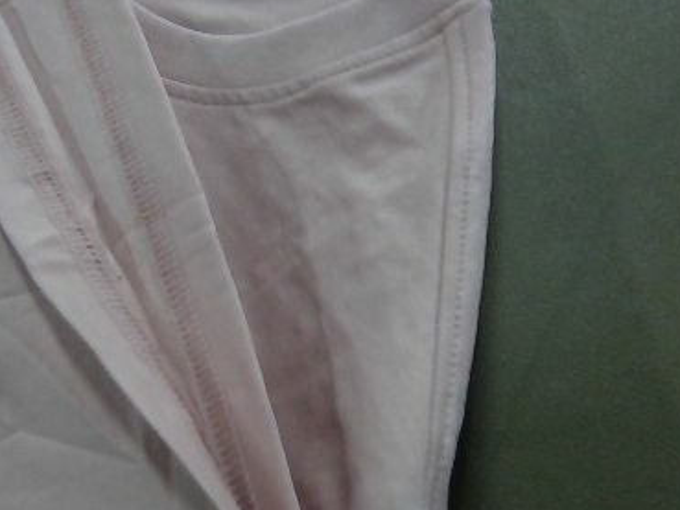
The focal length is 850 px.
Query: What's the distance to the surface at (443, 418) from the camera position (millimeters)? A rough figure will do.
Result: I'd estimate 200 mm.
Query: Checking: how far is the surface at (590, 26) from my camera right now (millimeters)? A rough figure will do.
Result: Depth: 227 mm.
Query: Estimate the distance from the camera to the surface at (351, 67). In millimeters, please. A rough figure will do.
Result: It's roughly 234 mm from the lens.
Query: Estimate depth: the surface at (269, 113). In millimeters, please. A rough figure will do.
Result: 234 mm, roughly.
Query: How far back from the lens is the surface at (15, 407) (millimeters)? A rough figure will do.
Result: 224 mm.
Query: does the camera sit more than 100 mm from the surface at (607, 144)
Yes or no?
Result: Yes.
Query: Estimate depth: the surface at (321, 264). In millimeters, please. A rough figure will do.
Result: It's 222 mm away.
